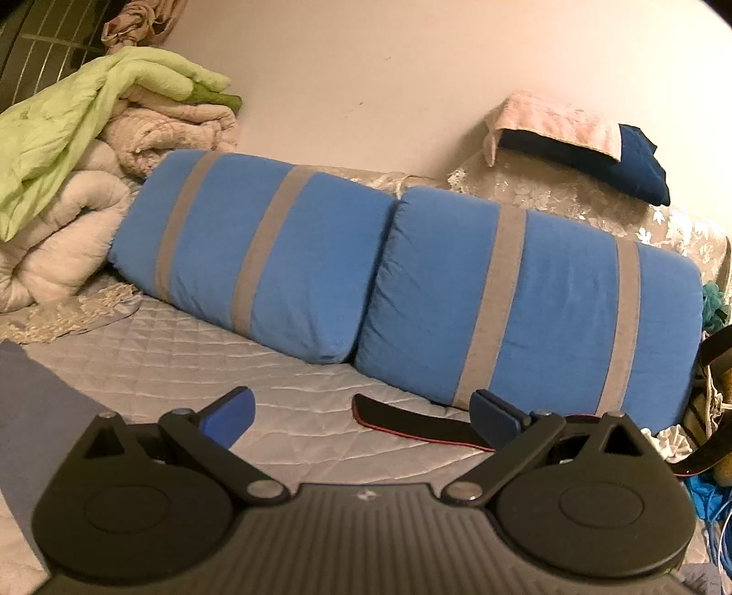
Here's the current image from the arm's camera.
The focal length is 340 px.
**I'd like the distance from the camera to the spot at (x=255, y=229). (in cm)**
56.4 cm.

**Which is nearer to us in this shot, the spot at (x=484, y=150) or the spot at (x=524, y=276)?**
The spot at (x=524, y=276).

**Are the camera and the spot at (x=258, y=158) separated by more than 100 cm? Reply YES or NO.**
NO.

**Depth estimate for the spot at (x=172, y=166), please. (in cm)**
61.8 cm.

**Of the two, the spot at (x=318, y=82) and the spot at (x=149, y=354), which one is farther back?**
The spot at (x=318, y=82).

